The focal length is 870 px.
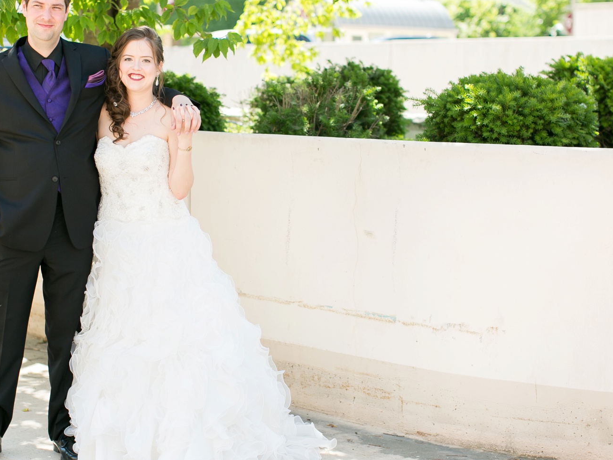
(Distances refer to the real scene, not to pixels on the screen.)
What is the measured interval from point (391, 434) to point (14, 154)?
239cm

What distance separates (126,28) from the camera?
230 inches

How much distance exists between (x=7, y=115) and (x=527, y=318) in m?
2.61

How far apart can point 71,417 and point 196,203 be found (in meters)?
1.73

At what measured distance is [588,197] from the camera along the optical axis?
411cm

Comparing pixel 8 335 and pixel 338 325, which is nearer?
pixel 8 335

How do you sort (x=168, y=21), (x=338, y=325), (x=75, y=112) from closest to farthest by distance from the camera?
1. (x=75, y=112)
2. (x=338, y=325)
3. (x=168, y=21)

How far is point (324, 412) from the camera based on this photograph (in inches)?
193

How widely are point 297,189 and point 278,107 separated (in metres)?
1.72

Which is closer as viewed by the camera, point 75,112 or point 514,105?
point 75,112

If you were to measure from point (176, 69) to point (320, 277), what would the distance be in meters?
13.8

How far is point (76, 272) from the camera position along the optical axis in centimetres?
411

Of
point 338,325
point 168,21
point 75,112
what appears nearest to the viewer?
point 75,112

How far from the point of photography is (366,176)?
4.59m

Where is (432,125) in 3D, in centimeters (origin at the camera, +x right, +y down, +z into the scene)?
(78, -65, 542)

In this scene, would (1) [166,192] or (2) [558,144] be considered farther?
(2) [558,144]

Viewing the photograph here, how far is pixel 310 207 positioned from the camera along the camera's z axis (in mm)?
4816

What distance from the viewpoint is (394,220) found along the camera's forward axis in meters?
4.52

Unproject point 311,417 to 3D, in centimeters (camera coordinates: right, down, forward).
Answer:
(3, 104, 487)

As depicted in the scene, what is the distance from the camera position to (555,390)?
424 cm

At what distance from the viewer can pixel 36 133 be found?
12.7ft

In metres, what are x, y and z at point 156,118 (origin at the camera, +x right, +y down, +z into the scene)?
(-0.71, -0.53, 4.09)

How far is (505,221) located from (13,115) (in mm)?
2364
